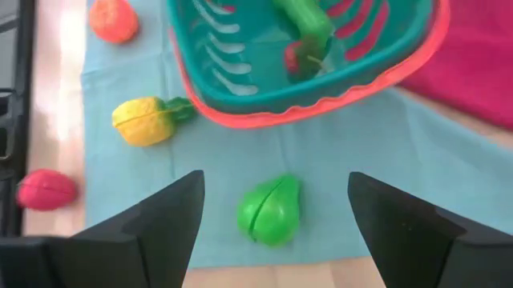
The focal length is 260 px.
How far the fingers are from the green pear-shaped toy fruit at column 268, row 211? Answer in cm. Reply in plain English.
Straight-line range from the fingertips to the green pear-shaped toy fruit at column 268, row 211: 9.2cm.

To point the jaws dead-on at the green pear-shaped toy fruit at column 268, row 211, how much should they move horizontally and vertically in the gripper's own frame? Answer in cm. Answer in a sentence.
To center the green pear-shaped toy fruit at column 268, row 211 on the tool axis, the gripper moves 0.1cm left and 6.1cm down.

